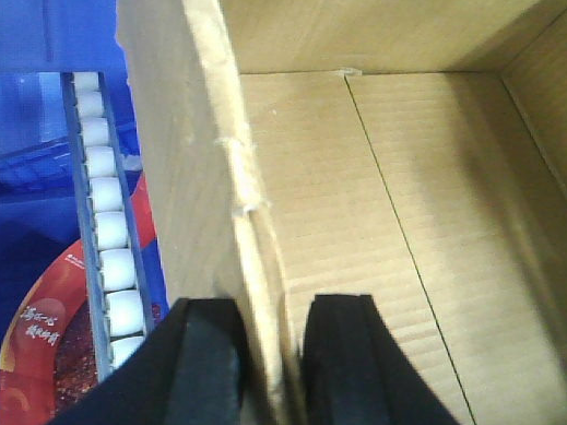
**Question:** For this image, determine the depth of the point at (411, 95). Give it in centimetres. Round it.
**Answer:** 37 centimetres

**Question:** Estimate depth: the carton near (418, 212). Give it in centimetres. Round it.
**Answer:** 35 centimetres

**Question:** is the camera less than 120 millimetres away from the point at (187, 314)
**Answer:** Yes

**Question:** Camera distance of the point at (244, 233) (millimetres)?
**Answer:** 95 millimetres

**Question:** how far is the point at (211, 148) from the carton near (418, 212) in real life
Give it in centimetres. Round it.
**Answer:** 26 centimetres

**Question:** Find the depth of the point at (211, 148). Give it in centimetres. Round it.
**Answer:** 11 centimetres

